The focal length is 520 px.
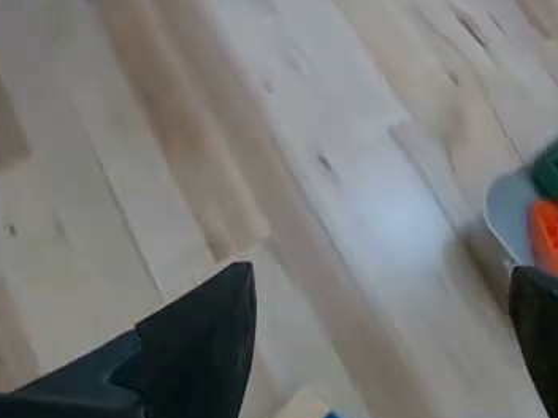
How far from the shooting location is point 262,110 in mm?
396

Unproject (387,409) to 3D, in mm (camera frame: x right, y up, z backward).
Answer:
(71, -130, -328)

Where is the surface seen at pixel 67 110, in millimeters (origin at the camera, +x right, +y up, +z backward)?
(-163, 77, -419)

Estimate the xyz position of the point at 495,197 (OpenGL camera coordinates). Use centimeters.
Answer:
(15.3, 0.8, -34.9)

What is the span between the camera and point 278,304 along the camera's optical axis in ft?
1.170

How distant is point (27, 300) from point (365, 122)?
0.895 feet

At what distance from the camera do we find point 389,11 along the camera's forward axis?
402 millimetres

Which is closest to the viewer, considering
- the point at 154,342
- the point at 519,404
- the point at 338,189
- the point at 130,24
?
the point at 154,342

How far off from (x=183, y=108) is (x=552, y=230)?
0.925 ft

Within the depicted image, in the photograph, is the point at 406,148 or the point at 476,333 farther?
the point at 406,148

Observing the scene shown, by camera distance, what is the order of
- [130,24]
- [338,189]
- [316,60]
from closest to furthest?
[338,189] → [316,60] → [130,24]

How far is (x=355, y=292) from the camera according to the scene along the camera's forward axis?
0.351 metres

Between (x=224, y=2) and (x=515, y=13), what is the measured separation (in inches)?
9.29

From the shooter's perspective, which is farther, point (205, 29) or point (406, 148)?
point (205, 29)

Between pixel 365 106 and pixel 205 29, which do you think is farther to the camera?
pixel 205 29

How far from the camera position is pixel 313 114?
1.275 feet

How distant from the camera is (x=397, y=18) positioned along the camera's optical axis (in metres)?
0.400

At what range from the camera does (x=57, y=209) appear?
0.398 metres

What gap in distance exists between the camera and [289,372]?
0.344 m

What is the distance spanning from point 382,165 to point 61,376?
0.326 metres

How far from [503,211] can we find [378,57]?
0.499ft

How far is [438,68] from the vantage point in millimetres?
384

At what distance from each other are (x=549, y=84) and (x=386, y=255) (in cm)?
18.2
